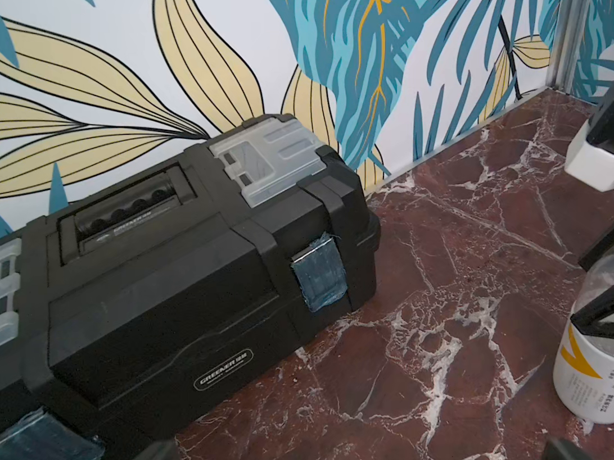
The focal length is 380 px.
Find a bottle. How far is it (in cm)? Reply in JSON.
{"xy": [605, 370], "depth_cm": 29.2}
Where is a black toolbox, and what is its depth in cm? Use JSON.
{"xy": [80, 335], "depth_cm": 28.2}
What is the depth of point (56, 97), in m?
0.367
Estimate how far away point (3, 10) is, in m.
0.320
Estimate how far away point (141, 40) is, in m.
0.384
